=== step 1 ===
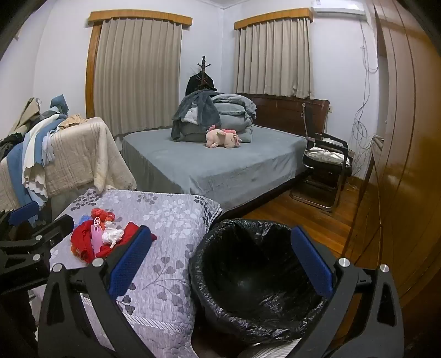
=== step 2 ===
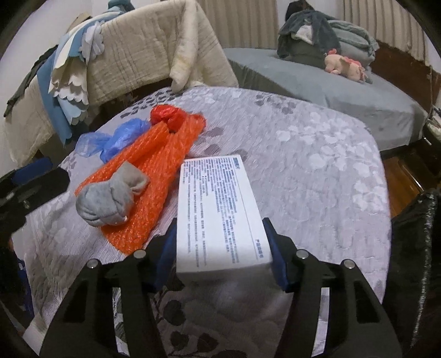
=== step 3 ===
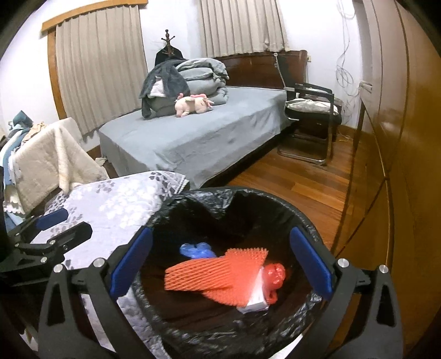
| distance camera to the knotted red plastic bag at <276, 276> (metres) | 0.27 |
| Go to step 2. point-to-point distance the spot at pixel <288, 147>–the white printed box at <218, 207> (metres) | 0.14 |
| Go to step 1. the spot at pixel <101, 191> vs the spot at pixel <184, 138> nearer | spot at pixel <101, 191> |
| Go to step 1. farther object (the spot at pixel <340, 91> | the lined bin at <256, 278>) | spot at pixel <340, 91> |
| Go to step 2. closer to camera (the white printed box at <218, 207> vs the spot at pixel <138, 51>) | white printed box at <218, 207> |
